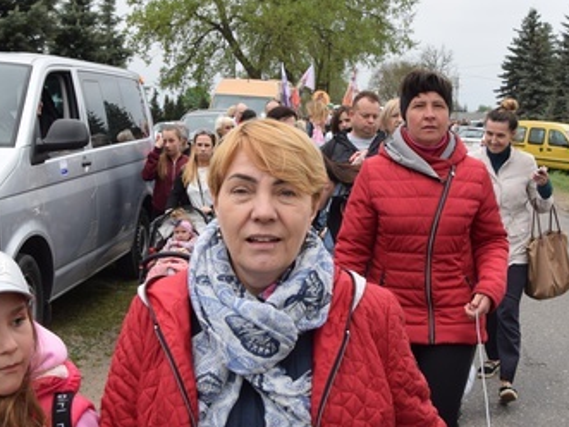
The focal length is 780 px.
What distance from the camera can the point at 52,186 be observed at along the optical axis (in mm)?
6014

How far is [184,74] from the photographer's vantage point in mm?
40617

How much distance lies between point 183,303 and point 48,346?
0.50 metres

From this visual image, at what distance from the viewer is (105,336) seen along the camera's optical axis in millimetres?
6715

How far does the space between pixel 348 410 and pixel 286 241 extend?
15.1 inches

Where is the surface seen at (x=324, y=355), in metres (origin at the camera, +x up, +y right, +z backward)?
(-0.30, 0.08, -1.64)

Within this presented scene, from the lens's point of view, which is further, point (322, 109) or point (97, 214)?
point (322, 109)

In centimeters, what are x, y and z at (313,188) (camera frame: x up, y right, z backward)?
(6, 7, -174)

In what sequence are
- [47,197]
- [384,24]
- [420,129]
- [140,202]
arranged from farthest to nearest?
[384,24] → [140,202] → [47,197] → [420,129]

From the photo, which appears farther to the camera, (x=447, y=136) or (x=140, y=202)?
(x=140, y=202)

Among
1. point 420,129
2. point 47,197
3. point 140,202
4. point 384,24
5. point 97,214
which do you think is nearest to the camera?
point 420,129

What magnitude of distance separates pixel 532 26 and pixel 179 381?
183ft

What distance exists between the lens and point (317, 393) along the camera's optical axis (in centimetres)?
161

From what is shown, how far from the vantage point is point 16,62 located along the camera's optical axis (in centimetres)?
648

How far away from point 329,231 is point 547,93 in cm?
4834

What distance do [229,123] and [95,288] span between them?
2.83 m

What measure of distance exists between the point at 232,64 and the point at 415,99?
128 ft

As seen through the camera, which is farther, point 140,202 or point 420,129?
point 140,202

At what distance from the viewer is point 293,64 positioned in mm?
41132

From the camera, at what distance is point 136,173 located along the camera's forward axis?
27.2 feet

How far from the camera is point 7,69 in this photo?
6380 millimetres

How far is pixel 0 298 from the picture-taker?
1.92m

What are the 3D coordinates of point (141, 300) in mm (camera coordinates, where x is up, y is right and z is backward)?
(-191, -312, -1727)
